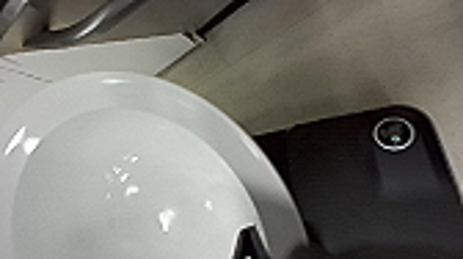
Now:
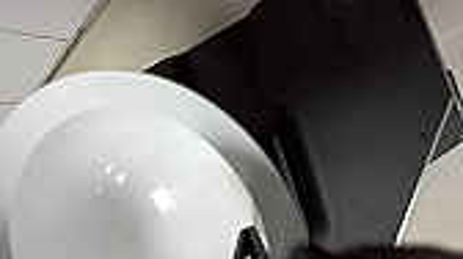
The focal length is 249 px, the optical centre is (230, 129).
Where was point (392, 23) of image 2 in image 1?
[424, 181]
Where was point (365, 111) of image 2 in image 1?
out of view
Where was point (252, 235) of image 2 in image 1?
on the gripper
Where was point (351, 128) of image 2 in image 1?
out of view
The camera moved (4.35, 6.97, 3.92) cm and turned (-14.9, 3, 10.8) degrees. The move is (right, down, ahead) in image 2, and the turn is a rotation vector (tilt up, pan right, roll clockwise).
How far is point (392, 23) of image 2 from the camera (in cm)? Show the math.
In image 1: (424, 181)
Lens distortion: small
Without the rotation = (424, 181) rotated by (14.9, -3, -10.8) degrees = (404, 81)
Shift in y = 81 - 23 = 58 px
Pixels from centre = 81 - 129 = -48 px
Depth = (focal length × move down - pixels from centre × move ahead) / shift = (249 × 6.97 - (-48) × 3.92) / 58 = (1735.53 - (-188.16)) / 58 = 1923.69 / 58 = 33.2 cm
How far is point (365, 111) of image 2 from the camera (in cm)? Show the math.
In image 1: out of view, so can't triangulate
Depth by eye ≈ 35.1 cm
